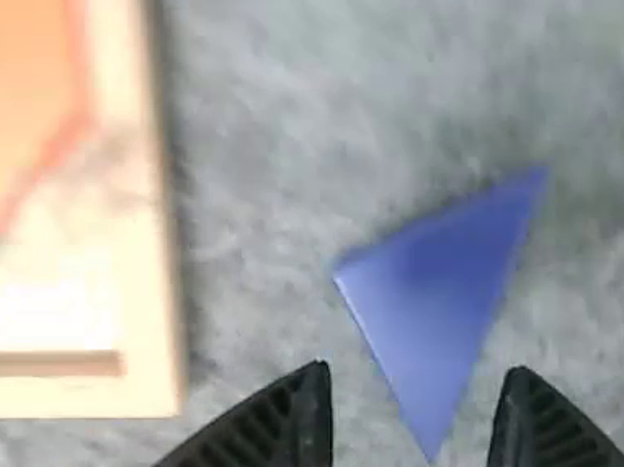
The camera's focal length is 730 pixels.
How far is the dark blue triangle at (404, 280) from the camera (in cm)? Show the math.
Physical size ~ 3.4 cm
Opposite edges: (343, 256), (493, 316)
Size in the image = sqrt((493 - 343)**2 + (316 - 256)**2) = 162 px
Distance = focal length * physical size / size in the image = 730 * 3.4 / 162 = 15.3 cm
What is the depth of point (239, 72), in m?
0.145
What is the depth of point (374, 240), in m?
0.155
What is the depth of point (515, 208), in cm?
15.0
